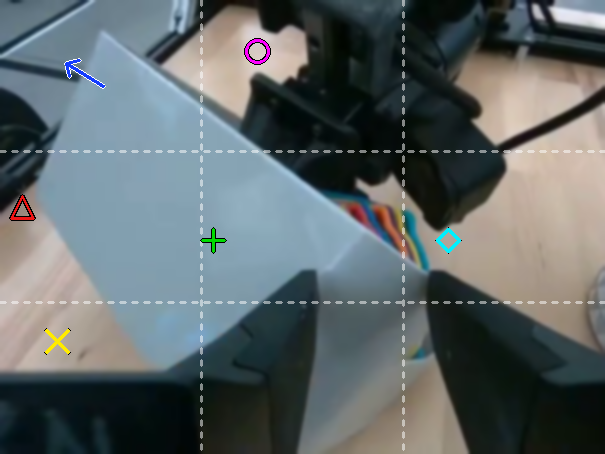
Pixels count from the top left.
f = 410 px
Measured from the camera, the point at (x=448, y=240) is 30 cm away.
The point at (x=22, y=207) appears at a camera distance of 32 cm.
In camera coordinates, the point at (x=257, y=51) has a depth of 49 cm.
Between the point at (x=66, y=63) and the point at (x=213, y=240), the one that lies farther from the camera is the point at (x=66, y=63).
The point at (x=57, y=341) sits 24 cm from the camera.
